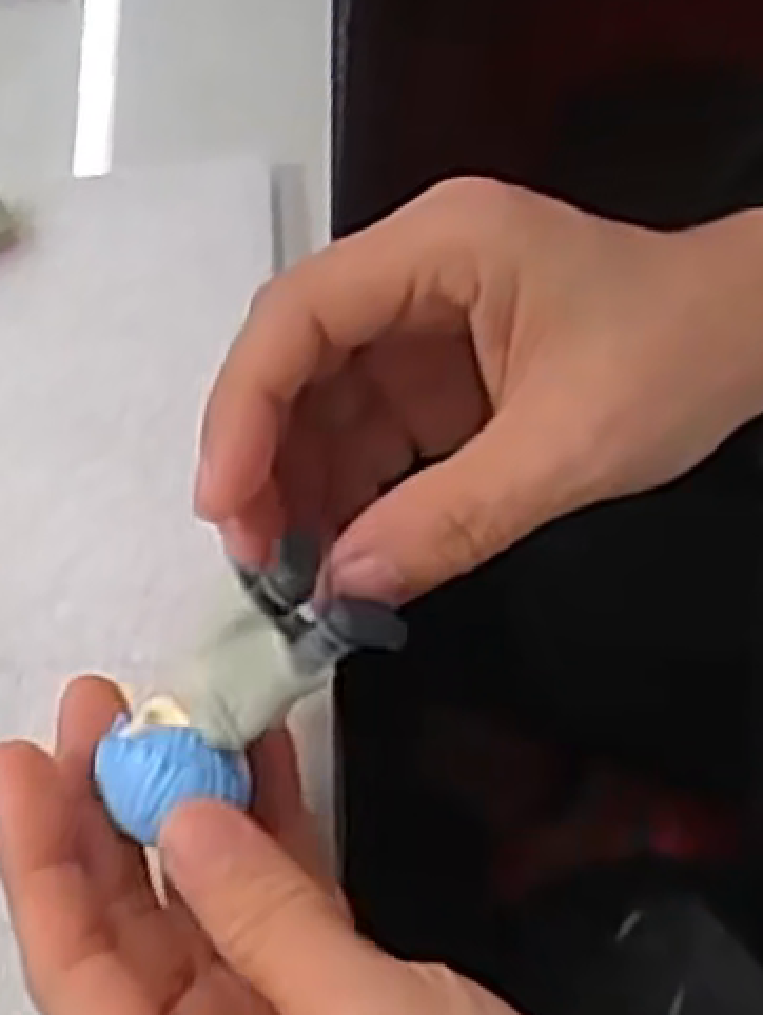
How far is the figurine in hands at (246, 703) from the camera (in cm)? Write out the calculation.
Edge pixels: (363, 600), (131, 840)
True size ≈ 6.0 cm
Apparent size = √((363 − 131)² + (840 − 600)²) = 334 px
Focal length ≈ 1460 px
Depth = focal length × true size / apparent size = 1460 × 6.0 / 334 = 26.2 cm
